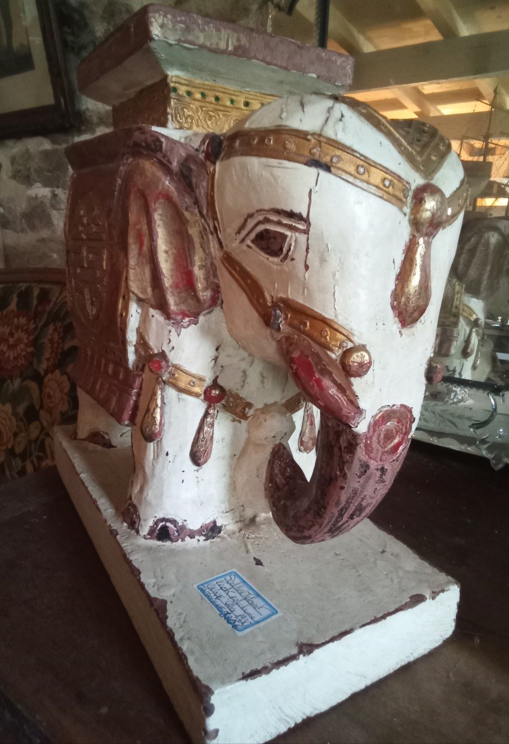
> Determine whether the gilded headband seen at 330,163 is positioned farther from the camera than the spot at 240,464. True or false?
False.
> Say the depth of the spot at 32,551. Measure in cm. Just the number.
97.6
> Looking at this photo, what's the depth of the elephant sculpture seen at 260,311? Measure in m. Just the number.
0.674
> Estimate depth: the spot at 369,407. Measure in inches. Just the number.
25.3
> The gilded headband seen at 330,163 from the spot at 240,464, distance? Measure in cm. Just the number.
40.2
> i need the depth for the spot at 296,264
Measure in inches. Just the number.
24.8
